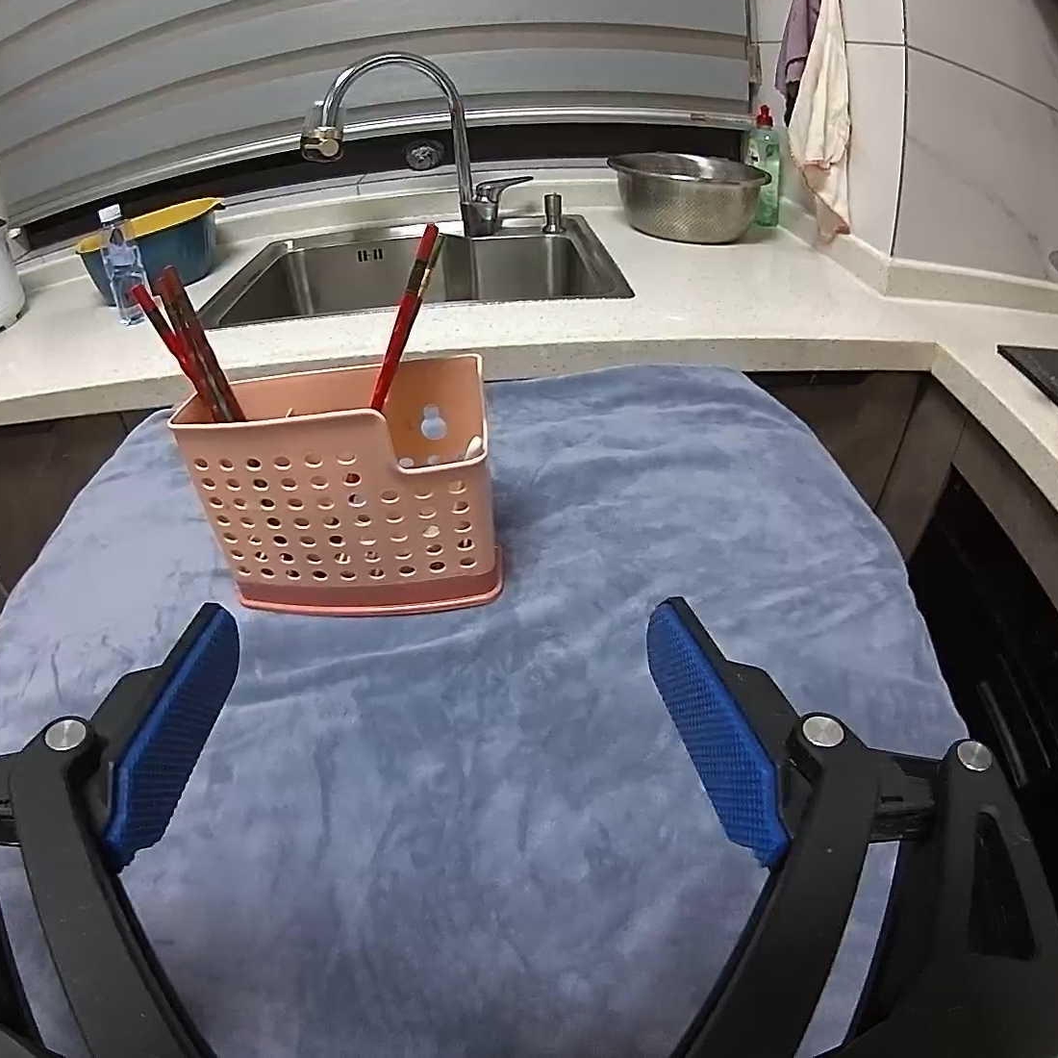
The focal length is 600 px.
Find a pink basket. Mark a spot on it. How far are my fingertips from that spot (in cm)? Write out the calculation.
Where the fingertips would meet: pixel (448, 619), depth ≈ 12.9 cm
Pink basket: pixel (335, 504), depth ≈ 33.4 cm
Ahead = object depth - fingertip depth = 33.4 - 12.9 = 20.5 cm
Right of the fingertips ≈ -6.3 cm
Down from the fingertips ≈ -0.8 cm
Distance = √(ahead² + right² + down²) = √(20.5² + (-6.3)² + (-0.8)²) = 21.5 cm
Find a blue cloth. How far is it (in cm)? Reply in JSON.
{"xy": [441, 834], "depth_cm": 25.1}
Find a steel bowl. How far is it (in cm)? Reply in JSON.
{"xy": [671, 195], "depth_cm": 78.6}
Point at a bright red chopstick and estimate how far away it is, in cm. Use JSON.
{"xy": [420, 274], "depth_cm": 31.1}
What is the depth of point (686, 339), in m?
0.560
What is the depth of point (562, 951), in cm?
19.2
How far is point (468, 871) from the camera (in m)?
0.233
